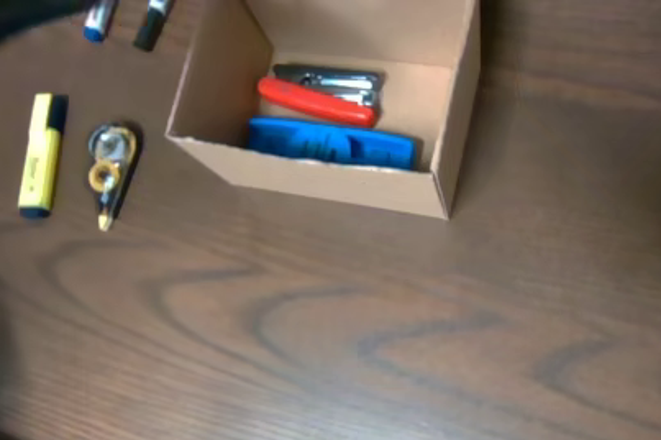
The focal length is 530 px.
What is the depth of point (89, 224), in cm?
47.3
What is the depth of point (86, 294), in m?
0.463
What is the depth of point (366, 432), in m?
0.406
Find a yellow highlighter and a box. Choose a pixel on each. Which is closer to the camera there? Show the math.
Yellow highlighter: at (40, 155), depth ≈ 47.7 cm
Box: at (443, 156), depth ≈ 34.7 cm
Depths: 34.7 < 47.7
Answer: box
